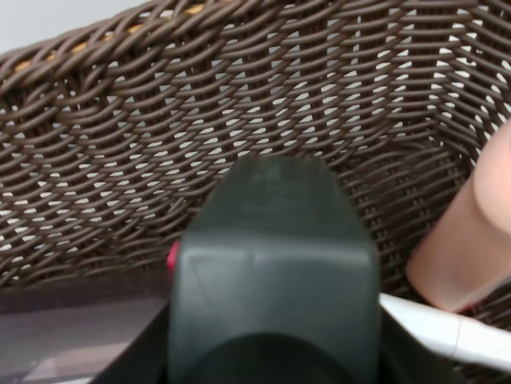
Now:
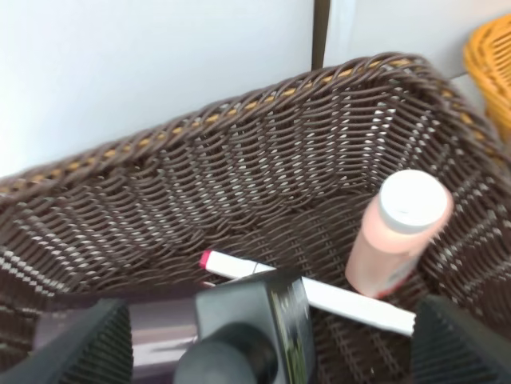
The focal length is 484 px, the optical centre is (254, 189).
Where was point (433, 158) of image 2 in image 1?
out of view
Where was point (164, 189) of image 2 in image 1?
[121, 130]
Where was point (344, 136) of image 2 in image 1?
[405, 53]
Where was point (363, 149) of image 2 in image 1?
[432, 76]
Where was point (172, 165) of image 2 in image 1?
[130, 89]
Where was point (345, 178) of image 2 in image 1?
[400, 124]
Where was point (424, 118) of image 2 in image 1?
out of view
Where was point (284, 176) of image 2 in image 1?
[309, 118]
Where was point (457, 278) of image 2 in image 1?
out of view
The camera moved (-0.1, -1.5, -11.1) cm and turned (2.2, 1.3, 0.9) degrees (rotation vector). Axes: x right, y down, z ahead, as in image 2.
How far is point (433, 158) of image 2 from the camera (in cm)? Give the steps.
Match in image 1: out of view, so can't triangulate
Depth ≈ 29.5 cm
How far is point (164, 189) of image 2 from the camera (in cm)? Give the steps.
Match in image 1: (121, 130)
Lens distortion: small
Corrected for the turn = (121, 130) rotated by (-2.2, -1.3, -0.9) degrees = (109, 151)
Shift in x = 109 - 164 = -55 px
Pixels from centre = 109 - 254 = -145 px
Depth = (focal length · move right - pixels from centre · move ahead) / shift = (484 · (-0.1) - (-145) · (-11.1)) / (-55) = (-48.4 - 1609.5) / (-55) = -1657.9 / (-55) = 30.1 cm
